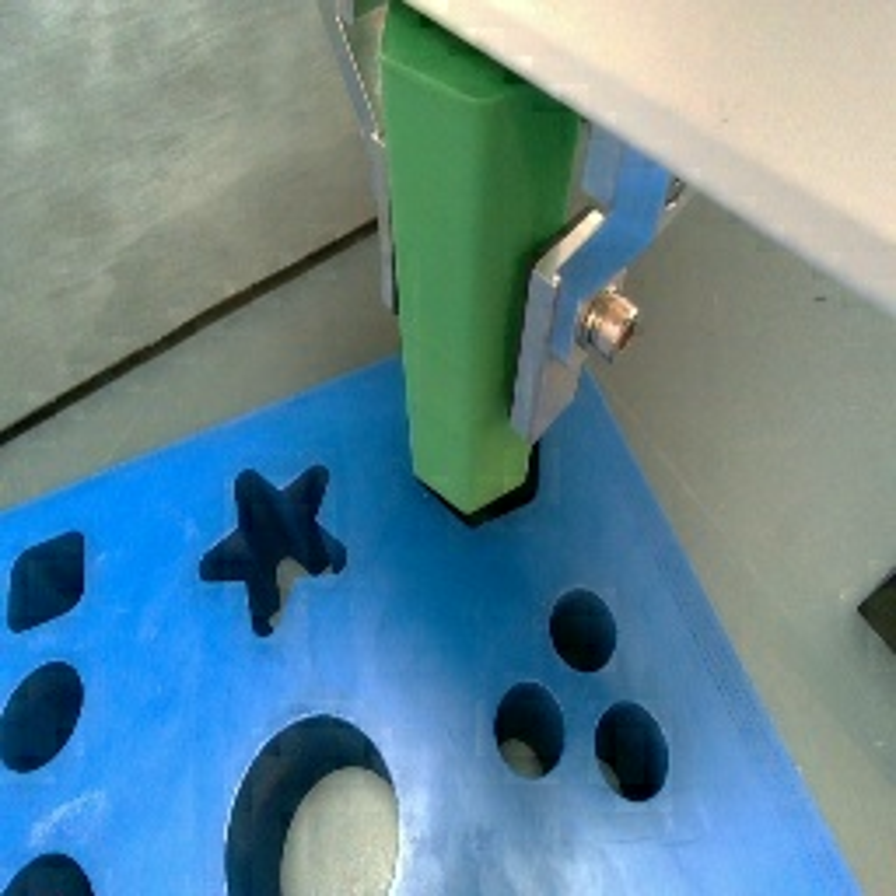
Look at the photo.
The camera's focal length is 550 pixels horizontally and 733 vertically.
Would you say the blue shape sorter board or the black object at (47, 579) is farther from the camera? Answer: I'd go with the black object.
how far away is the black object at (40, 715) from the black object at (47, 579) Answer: About 35 mm.
